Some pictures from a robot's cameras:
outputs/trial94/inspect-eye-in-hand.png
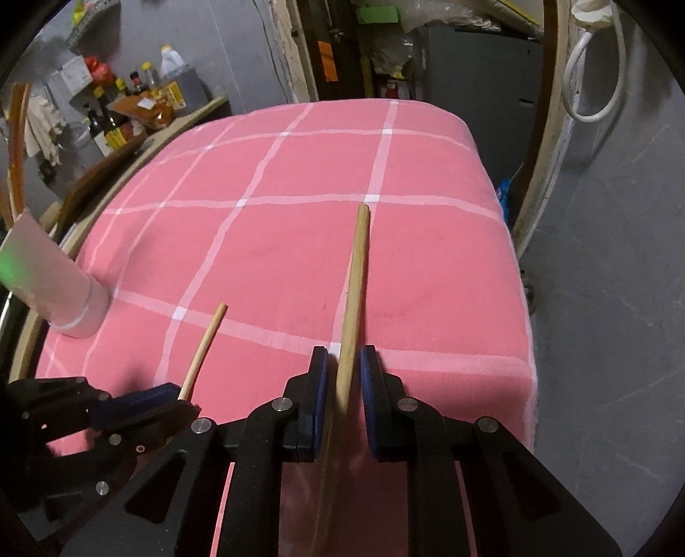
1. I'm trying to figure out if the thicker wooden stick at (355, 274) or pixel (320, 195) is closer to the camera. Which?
thicker wooden stick at (355, 274)
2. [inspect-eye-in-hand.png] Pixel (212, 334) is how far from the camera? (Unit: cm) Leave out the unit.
13.9
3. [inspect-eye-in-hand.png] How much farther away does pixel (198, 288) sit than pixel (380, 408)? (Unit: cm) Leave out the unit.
8.1
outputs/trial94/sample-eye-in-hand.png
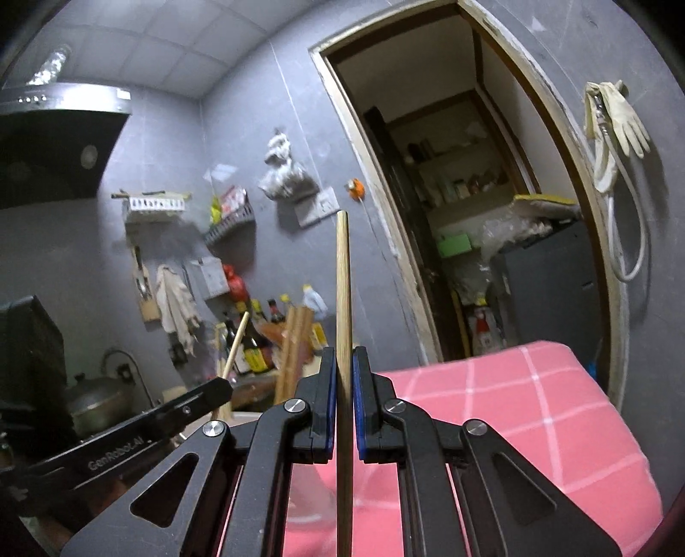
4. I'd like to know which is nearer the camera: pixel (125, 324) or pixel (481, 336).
pixel (125, 324)
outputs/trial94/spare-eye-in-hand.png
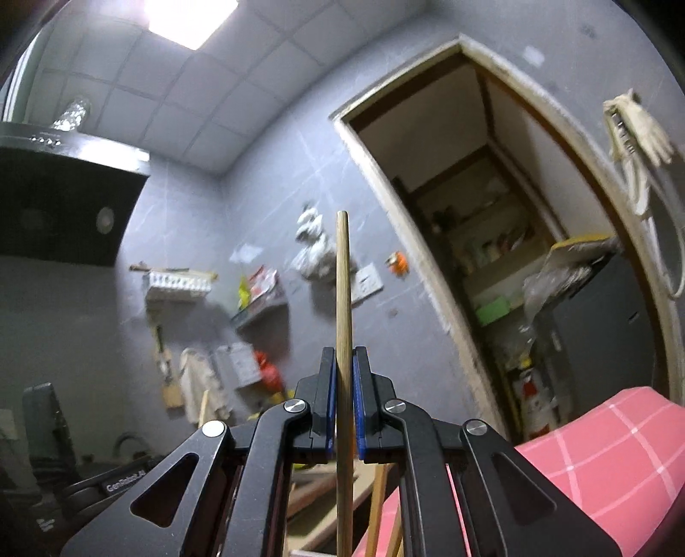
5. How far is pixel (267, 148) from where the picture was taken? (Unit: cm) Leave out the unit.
121.4
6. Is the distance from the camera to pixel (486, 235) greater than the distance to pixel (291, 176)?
Yes
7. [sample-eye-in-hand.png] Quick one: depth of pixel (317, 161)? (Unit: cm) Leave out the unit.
88.5
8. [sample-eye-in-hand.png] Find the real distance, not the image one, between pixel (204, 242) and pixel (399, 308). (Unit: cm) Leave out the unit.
88.5
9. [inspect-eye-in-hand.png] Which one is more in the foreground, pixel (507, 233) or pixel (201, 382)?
pixel (201, 382)
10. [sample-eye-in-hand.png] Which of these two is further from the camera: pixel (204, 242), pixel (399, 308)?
pixel (204, 242)
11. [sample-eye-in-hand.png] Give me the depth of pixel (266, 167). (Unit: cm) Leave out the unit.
99.4
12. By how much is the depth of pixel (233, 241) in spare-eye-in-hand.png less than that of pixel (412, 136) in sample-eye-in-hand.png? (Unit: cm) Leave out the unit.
60.0
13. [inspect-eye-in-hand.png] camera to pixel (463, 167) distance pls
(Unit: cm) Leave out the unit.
18.7
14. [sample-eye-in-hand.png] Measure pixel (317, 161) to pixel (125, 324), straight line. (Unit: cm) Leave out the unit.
91.0
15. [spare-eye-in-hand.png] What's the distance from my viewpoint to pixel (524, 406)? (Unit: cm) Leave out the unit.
124.7
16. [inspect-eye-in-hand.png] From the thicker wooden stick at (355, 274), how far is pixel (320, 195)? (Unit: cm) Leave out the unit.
7.9
